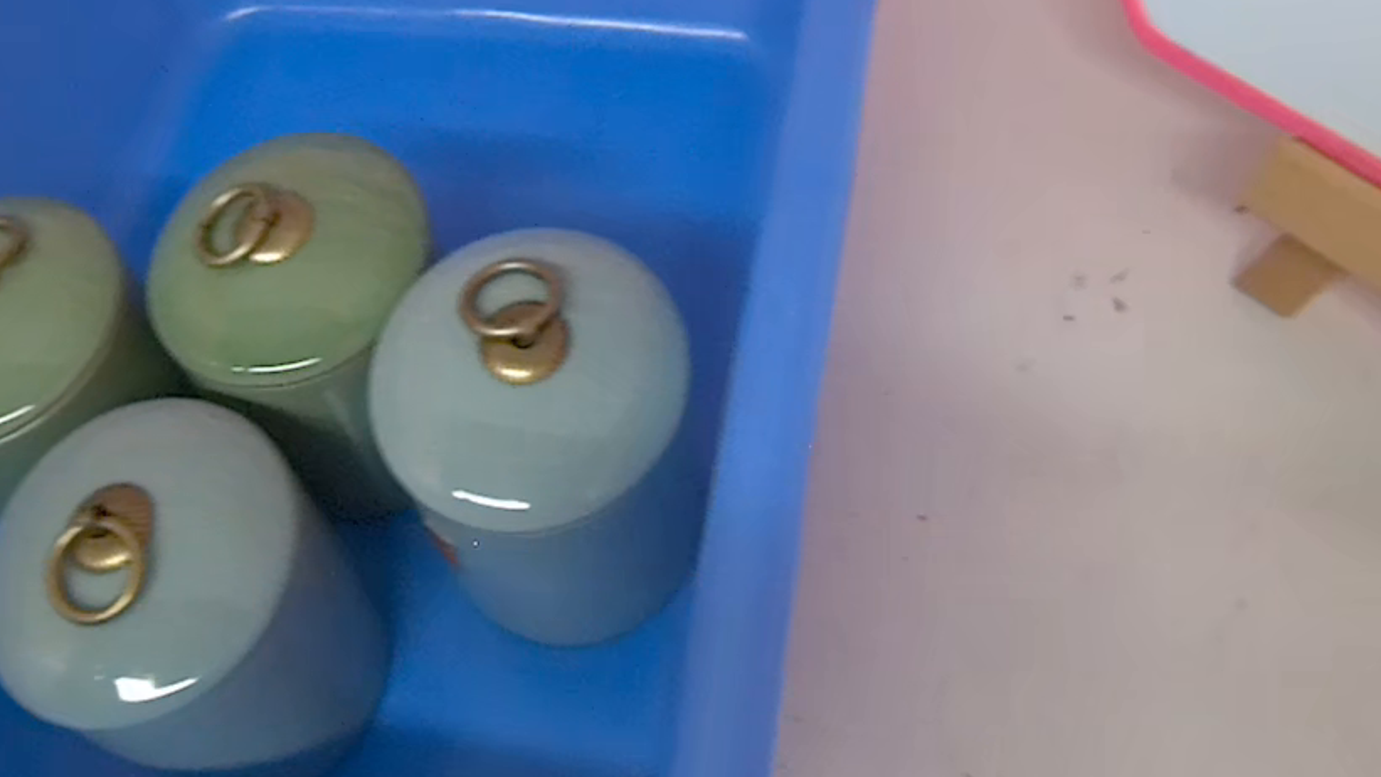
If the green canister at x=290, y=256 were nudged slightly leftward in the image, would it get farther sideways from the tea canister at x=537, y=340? Yes.
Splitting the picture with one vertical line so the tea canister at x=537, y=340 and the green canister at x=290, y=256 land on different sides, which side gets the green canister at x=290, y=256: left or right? Left.
